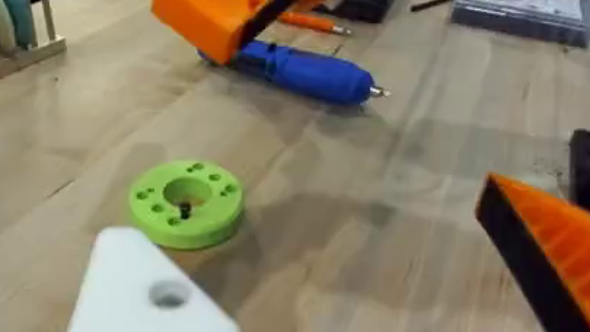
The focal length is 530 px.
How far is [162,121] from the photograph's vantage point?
1.702 feet

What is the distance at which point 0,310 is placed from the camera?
32.1 centimetres

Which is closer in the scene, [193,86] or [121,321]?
[121,321]

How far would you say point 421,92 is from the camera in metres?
0.629

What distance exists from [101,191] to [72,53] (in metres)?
0.273

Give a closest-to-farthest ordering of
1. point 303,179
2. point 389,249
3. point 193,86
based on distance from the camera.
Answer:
point 389,249, point 303,179, point 193,86

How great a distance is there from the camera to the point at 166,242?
37.7 centimetres

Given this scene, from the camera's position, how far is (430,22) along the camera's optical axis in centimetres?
81.9

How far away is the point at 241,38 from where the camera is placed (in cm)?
19.9

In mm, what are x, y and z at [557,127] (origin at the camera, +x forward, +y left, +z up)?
(601, -278, 41)

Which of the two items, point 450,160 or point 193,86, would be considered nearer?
point 450,160

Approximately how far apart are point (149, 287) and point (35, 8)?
28.09 inches

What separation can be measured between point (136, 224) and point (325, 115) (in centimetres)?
24.6

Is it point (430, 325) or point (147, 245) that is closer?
point (147, 245)

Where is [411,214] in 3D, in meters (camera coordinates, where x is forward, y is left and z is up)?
(0.450, -0.095, -0.040)

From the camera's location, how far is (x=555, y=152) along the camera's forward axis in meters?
0.559

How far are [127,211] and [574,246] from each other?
0.318 metres

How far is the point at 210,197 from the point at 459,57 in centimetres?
44.8

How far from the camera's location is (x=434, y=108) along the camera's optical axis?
603 mm

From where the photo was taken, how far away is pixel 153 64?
61.5 cm

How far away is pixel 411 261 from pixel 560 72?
1.456 ft

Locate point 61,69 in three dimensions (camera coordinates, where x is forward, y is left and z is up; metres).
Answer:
(0.581, 0.266, 0.111)

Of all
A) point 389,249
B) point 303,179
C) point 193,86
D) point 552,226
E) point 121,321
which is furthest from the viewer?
point 193,86
